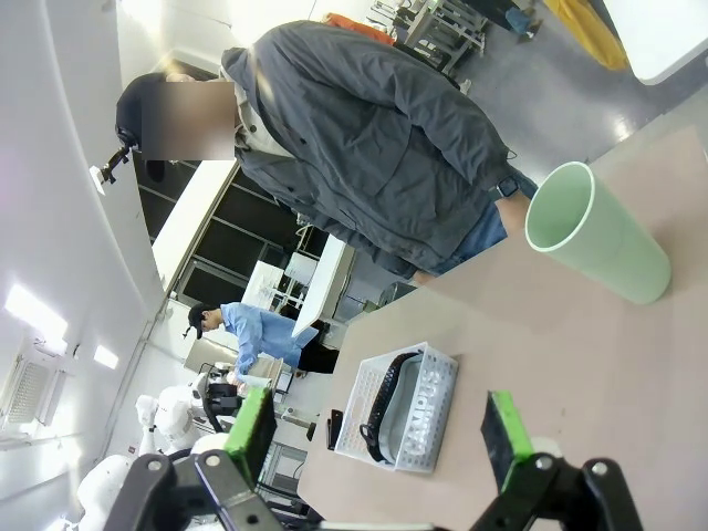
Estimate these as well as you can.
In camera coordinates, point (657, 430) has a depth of 27.7 cm.
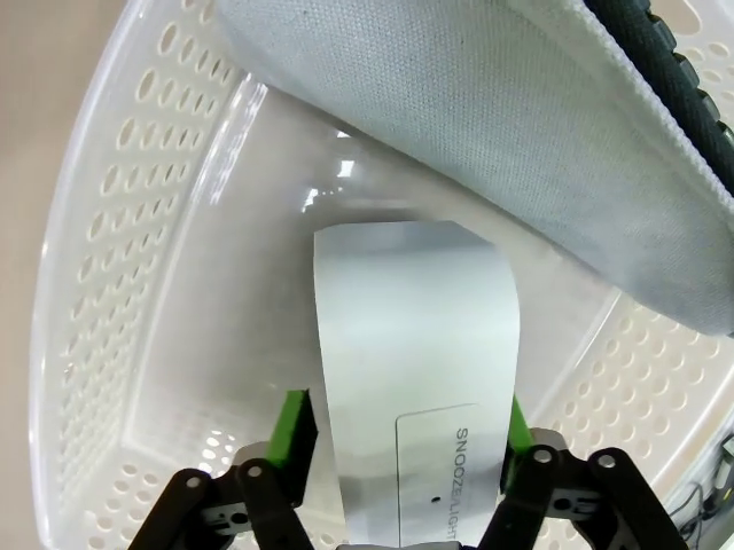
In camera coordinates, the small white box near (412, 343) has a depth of 8.7 cm.
